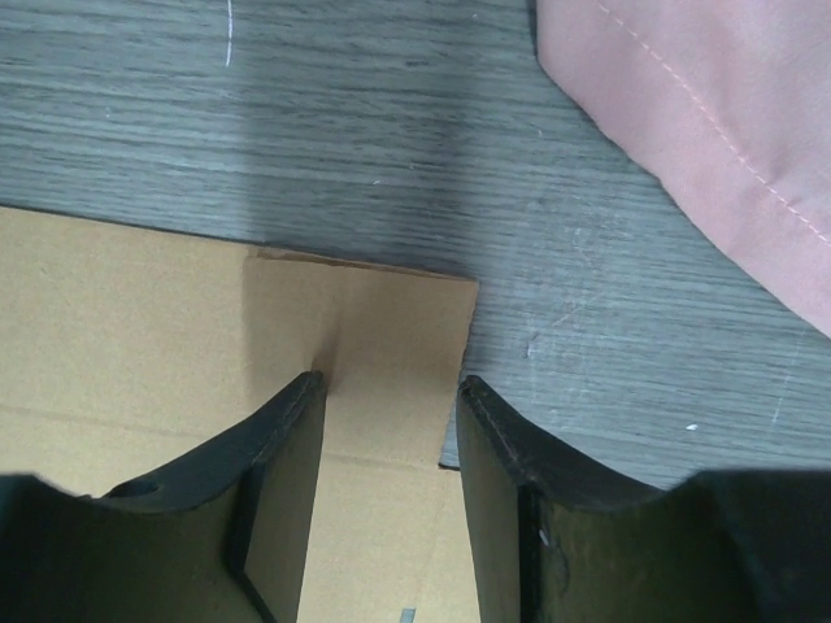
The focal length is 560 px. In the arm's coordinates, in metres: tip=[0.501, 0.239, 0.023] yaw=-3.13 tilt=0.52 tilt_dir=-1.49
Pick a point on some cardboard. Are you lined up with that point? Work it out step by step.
Cardboard: at (70, 340)
Going straight down, the gripper lands at: (387, 378)
Gap right in the image ≈ -0.087 m
Gap up in the image ≈ 0.011 m
Image right, in the arm's axes = (cos(yaw), sin(yaw)) = (cos(-3.13), sin(-3.13)) = (-1.000, -0.012)
Image up, in the arm's axes = (-sin(yaw), cos(yaw)) = (0.012, -1.000)
Move = gap right · image right + gap up · image up = -0.087 · (-1.000, -0.012) + 0.011 · (0.012, -1.000) = (0.087, -0.010) m
Target = tip + move = (0.501, 0.239) + (0.087, -0.010) = (0.588, 0.229) m
Length of the move = √(0.087² + (-0.010)²) = 0.088 m
Lined up (within 0.02 m)? 0.088 ≥ 0.02, so no
